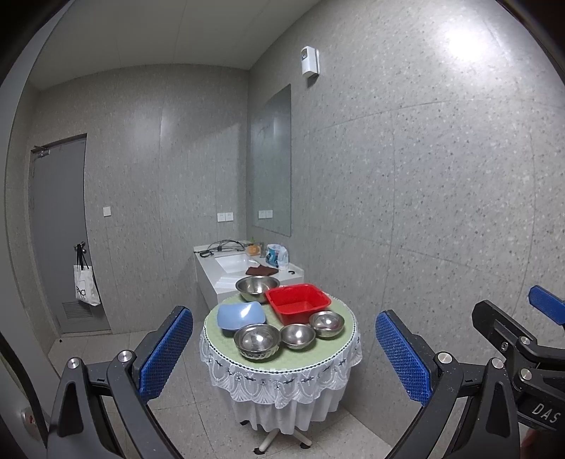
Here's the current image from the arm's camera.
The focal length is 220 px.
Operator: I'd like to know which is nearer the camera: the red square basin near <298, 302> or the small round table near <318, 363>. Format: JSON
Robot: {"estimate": "small round table"}
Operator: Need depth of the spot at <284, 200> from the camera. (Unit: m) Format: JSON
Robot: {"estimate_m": 1.561}
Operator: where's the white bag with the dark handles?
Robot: it's hanging on the grey door at the left.
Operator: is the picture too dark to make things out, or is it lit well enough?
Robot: it's lit well enough, with bright, even indoor light.
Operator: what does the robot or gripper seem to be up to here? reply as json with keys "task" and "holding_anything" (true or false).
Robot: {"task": "seems to be approaching a table of bowls and basins, maybe to pick up or move one, though the exact task isn't clear", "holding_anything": false}
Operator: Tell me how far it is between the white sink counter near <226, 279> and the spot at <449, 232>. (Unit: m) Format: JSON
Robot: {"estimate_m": 1.266}
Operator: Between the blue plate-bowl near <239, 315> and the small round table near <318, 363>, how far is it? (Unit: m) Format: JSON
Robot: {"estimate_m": 0.322}
